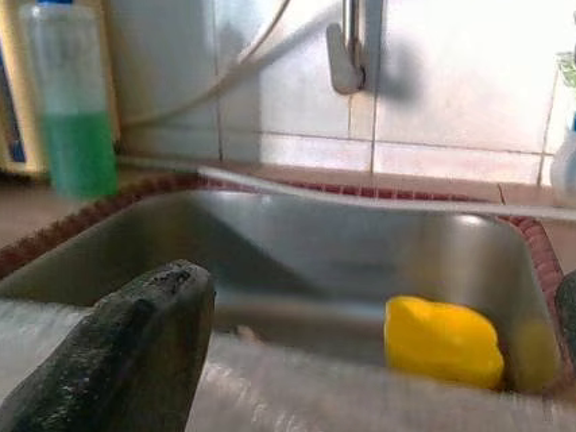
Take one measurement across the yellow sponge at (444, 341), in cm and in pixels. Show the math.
True size: about 11.2 cm
Opposite edges: (383, 330), (501, 353)
Size in the image = sqrt((501 - 383)^2 + (353 - 330)^2) = 120 px
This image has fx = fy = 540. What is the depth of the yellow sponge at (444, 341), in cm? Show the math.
Depth = focal length * true size / size in the image = 540 * 11.2 / 120 = 50.4 cm
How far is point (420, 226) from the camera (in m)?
0.562
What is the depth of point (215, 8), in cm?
60.4
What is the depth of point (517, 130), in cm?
59.8
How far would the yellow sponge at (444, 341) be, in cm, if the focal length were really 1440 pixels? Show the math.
Depth = focal length * true size / size in the image = 1440 * 11.2 / 120 = 134.4 cm
